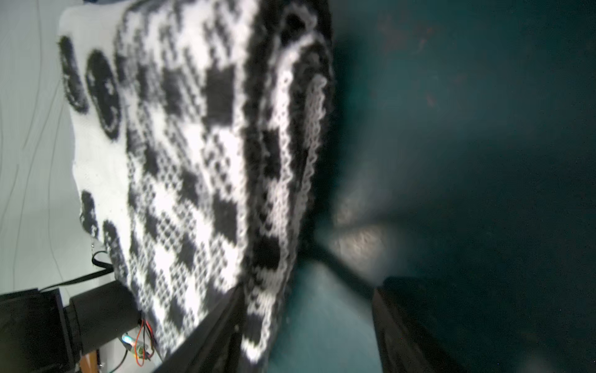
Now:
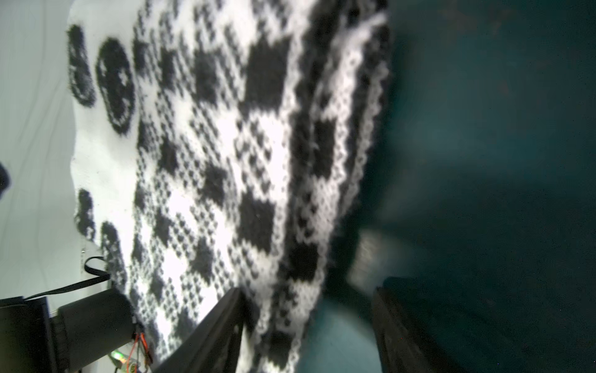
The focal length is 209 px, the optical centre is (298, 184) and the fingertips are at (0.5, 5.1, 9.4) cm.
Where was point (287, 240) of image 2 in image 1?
[250, 233]
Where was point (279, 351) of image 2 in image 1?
[253, 330]
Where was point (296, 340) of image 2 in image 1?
[266, 319]
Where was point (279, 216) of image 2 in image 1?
[241, 213]
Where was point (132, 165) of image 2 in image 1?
[124, 168]
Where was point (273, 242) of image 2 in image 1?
[238, 235]
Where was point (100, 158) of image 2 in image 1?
[97, 162]
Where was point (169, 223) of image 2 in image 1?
[156, 221]
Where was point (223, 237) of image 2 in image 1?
[202, 231]
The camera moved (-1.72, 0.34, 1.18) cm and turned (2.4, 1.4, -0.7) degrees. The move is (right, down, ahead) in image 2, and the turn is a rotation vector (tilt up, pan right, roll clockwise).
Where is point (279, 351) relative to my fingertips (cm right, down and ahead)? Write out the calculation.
Match in image 1: (253, 330)
Lens distortion: small
Without the rotation = (253, 330) rotated by (-2.4, -1.4, 0.7) degrees = (244, 344)
Parallax in x = 244 - 279 = -35 px
Pixels from centre = 244 - 298 = -54 px
Depth = (focal length × move right - pixels from centre × move ahead) / parallax = (209 × (-1.72) - (-54) × 1.18) / (-35) = (-359.48 - (-63.72)) / (-35) = -295.76 / (-35) = 8.5 cm
Right of the camera ≈ -0.8 cm
Down from the camera ≈ 6.4 cm
Offset = (right, down, depth) - fingertips = (-0.8, 6.4, 8.5) - (0.5, 5.1, 9.4) = (-1.3, 1.3, -0.9) cm
Between the fingers? yes
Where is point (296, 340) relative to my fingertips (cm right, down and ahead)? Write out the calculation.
Match in image 1: (266, 319)
Lens distortion: small
Without the rotation = (266, 319) rotated by (-2.4, -1.4, 0.7) degrees = (258, 332)
Parallax in x = 258 - 296 = -38 px
Pixels from centre = 258 - 298 = -40 px
Depth = (focal length × move right - pixels from centre × move ahead) / parallax = (209 × (-1.72) - (-40) × 1.18) / (-38) = (-359.48 - (-47.2)) / (-38) = -312.28 / (-38) = 8.2 cm
Right of the camera ≈ -0.1 cm
Down from the camera ≈ 5.7 cm
Offset = (right, down, depth) - fingertips = (-0.1, 5.7, 8.2) - (0.5, 5.1, 9.4) = (-0.6, 0.6, -1.2) cm
Between the fingers? yes
